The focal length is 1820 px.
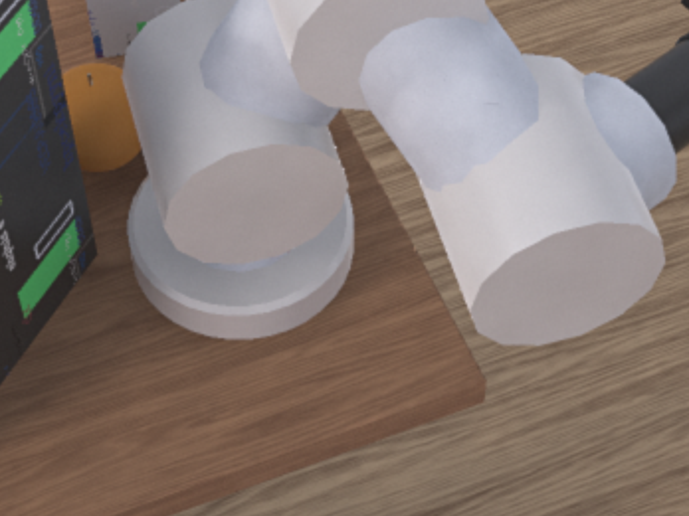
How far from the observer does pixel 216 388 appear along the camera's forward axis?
3.643 feet

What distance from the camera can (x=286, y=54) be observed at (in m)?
0.983

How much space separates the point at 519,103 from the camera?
0.957m

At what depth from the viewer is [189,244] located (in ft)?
3.440

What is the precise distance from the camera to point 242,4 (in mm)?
1001

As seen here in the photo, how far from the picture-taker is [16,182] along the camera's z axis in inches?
40.36

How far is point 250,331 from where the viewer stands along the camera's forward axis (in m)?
1.119

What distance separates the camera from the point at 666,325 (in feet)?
7.029
